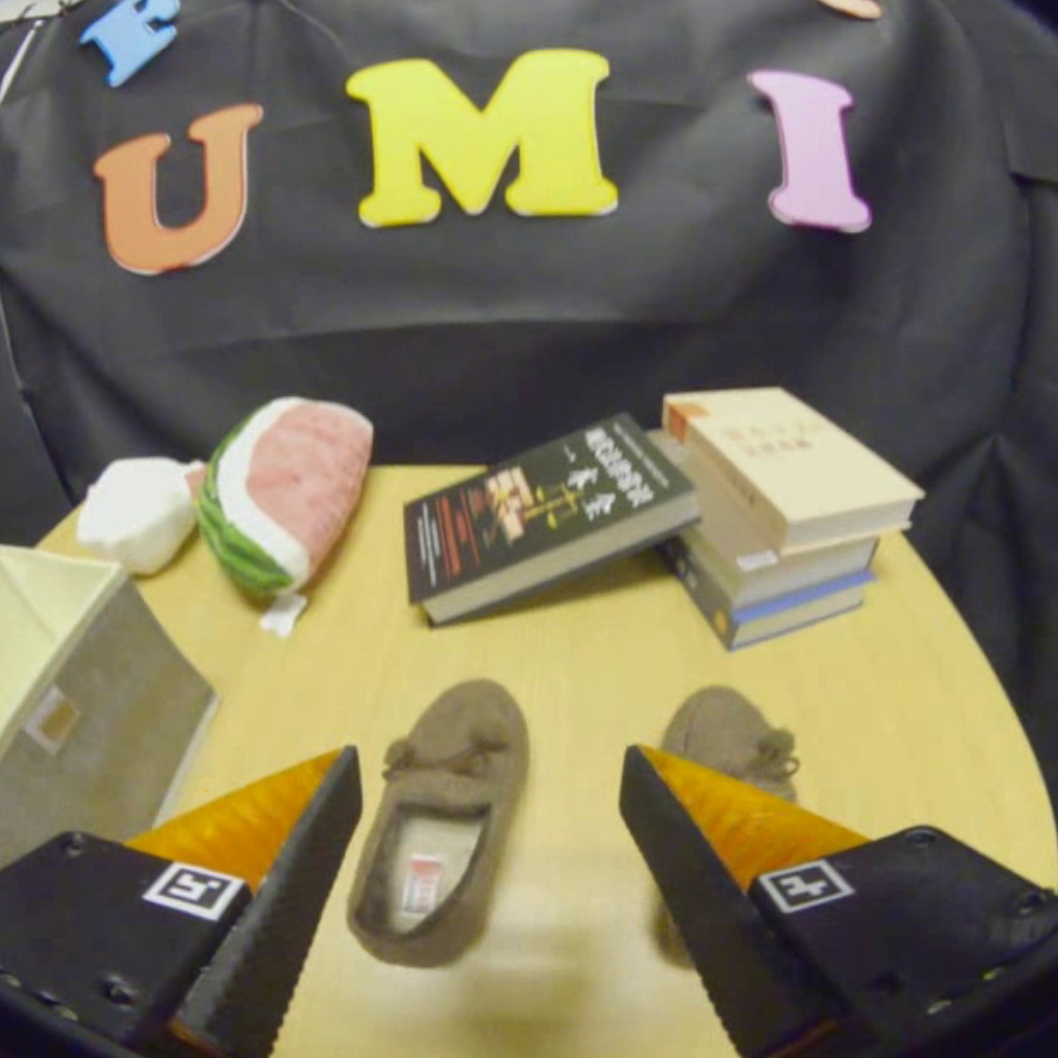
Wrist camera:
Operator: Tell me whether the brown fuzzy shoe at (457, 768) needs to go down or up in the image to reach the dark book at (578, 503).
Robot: up
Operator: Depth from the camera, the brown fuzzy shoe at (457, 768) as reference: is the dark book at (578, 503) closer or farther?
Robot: farther
